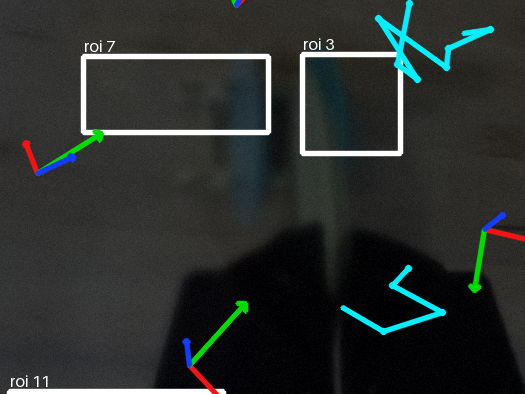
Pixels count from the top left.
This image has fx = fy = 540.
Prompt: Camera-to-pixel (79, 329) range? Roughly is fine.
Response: 45 cm

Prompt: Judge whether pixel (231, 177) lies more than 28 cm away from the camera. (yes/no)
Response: Yes

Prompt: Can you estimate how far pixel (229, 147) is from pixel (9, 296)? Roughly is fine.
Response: 20 cm

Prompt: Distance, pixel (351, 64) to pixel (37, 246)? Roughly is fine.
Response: 28 cm

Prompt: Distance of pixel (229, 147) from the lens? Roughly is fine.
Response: 43 cm

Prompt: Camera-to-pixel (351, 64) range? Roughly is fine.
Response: 42 cm

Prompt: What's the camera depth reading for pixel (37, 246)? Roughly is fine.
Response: 44 cm

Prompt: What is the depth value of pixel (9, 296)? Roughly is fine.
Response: 44 cm

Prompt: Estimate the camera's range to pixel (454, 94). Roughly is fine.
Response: 43 cm

